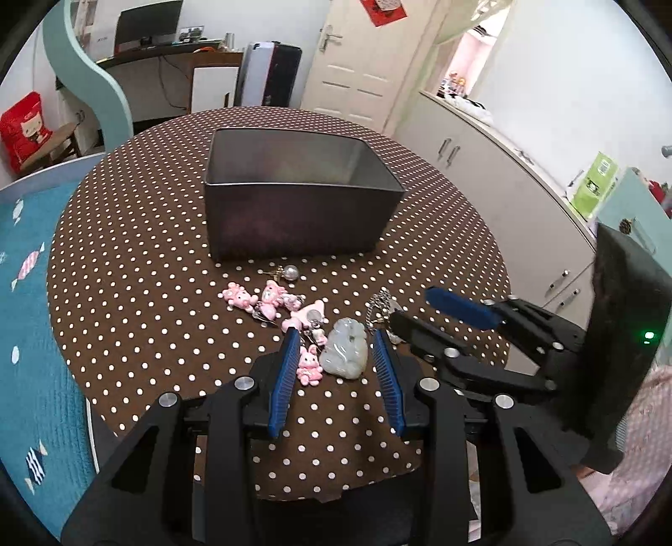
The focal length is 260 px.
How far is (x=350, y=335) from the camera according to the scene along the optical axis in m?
0.165

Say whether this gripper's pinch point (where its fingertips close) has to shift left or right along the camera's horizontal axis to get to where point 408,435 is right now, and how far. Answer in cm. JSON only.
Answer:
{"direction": "right", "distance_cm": 2.1}

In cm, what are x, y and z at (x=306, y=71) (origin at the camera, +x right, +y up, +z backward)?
(-24.9, 161.9, -162.0)

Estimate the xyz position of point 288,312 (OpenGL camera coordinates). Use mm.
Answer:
(-32, -28, -170)

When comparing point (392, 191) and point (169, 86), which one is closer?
point (392, 191)

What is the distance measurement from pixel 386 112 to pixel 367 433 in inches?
99.24

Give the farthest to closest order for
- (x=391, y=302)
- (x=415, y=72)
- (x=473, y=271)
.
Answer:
(x=415, y=72) > (x=473, y=271) > (x=391, y=302)

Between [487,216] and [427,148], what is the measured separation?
47.2cm

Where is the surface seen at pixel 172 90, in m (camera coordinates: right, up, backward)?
(-1.298, 1.426, -1.344)

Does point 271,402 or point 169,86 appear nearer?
point 271,402

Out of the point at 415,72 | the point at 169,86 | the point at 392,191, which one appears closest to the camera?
the point at 392,191

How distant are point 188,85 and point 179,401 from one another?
7.459 ft

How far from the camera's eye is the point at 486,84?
43.25 inches

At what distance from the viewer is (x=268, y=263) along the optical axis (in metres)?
0.190

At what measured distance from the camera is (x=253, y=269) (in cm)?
18.3

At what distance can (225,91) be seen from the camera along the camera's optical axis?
1.124m

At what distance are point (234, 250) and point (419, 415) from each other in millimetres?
159

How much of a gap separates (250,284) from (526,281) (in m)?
0.931

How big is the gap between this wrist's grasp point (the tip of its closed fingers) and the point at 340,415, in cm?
5.0

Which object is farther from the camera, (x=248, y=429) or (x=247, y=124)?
(x=247, y=124)

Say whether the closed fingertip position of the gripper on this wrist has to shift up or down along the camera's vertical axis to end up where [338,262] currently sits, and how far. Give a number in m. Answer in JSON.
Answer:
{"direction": "up", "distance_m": 0.042}

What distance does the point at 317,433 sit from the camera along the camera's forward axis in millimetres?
124

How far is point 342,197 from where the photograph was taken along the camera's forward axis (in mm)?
168

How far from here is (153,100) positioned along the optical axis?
1.325 m

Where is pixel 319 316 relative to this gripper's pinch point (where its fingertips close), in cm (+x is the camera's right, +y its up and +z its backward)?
(-1.1, 0.5, -3.7)

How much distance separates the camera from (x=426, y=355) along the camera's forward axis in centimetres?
13.0

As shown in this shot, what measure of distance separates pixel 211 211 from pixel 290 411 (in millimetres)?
127
